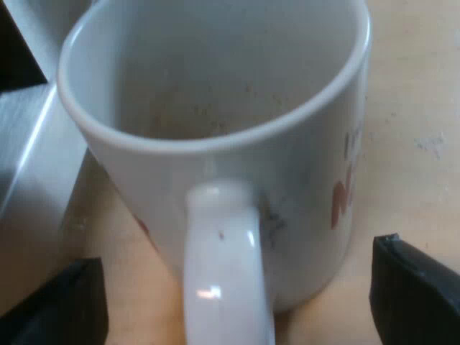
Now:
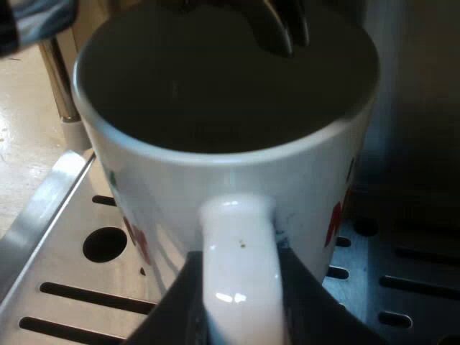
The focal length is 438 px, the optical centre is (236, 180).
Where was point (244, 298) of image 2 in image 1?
moved
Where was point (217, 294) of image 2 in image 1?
moved
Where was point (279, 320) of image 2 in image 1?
moved
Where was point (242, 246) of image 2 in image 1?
moved
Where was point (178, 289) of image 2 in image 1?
on the gripper
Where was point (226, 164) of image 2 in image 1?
moved
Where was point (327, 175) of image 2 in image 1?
moved
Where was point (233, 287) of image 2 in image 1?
moved
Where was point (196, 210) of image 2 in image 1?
moved
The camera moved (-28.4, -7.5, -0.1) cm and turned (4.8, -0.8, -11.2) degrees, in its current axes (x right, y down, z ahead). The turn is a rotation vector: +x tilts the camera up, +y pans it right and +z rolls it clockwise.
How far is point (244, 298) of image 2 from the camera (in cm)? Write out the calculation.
Match in image 1: it moved, so can't triangulate
Estimated depth ≈ 8.9 cm
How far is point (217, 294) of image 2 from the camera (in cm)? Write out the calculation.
Match in image 1: it moved, so can't triangulate
Estimated depth ≈ 8.9 cm
